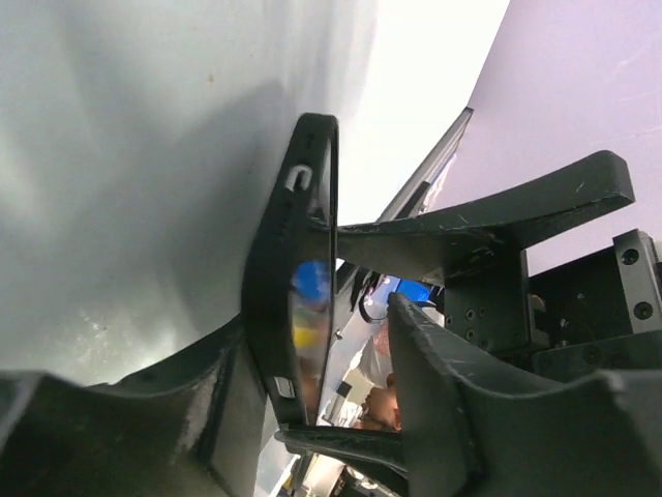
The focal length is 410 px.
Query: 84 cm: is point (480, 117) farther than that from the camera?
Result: No
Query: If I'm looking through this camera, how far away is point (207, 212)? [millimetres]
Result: 127
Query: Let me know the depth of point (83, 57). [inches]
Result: 2.8
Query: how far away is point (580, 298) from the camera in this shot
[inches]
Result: 6.5
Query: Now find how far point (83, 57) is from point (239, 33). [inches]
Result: 1.7
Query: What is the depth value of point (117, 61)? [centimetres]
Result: 7.6
